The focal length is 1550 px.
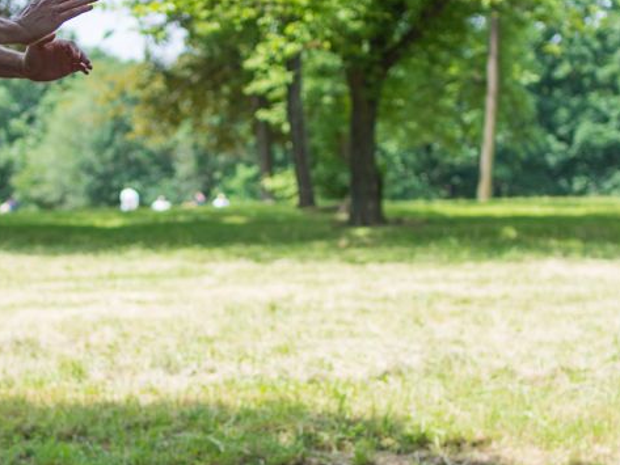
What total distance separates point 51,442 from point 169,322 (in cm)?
442

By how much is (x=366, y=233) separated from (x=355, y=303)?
11622 mm

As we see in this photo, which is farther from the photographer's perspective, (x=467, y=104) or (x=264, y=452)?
(x=467, y=104)

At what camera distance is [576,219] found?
32.7 m

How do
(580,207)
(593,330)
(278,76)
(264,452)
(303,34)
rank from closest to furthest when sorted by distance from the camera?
(264,452)
(593,330)
(303,34)
(278,76)
(580,207)

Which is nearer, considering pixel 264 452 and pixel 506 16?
pixel 264 452

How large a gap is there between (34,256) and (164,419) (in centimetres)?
1316

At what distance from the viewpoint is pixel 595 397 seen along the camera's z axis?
415 inches

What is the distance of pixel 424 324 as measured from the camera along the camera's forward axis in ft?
44.5

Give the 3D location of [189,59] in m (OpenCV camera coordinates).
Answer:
(-3.52, -5.04, 45.03)

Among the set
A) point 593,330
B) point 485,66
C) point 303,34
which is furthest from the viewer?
point 485,66

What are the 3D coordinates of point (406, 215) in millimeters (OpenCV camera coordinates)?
(2099, -369, 33856)

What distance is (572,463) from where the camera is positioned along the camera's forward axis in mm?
9245

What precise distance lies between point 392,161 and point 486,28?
27.7 m

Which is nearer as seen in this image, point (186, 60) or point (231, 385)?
point (231, 385)

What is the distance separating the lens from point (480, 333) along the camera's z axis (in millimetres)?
13037

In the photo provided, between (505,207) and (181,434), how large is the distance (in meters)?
31.8

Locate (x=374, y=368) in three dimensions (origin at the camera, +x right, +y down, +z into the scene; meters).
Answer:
(0.47, 1.00, 11.40)

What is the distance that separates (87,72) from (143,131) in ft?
149

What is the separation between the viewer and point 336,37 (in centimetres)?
2794

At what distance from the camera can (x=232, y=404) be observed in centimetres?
1010

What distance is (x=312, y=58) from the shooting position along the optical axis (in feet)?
114

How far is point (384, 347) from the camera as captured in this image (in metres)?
12.3
